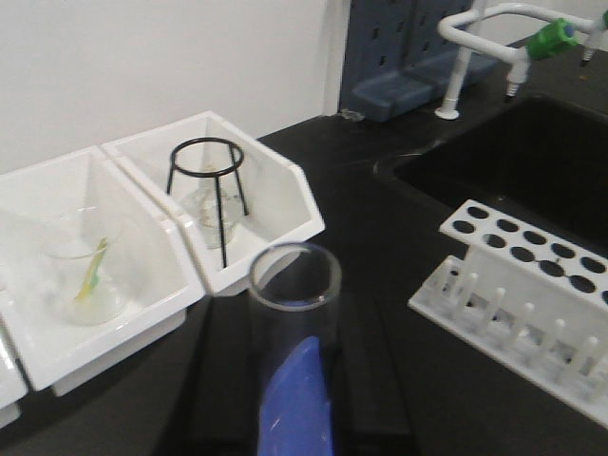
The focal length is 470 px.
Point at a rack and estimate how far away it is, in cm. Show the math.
Position in the image: (522, 275)
Endpoints: (501, 363), (574, 244)
Apparent span = √((574 - 501)² + (363 - 244)²) = 140 px
Actual span ≈ 14.0 cm
Depth = focal length × actual span / apparent span = 470 × 14.0 / 140 = 47.0 cm
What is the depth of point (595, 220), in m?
0.970
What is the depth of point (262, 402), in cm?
10.2
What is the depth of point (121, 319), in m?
0.503
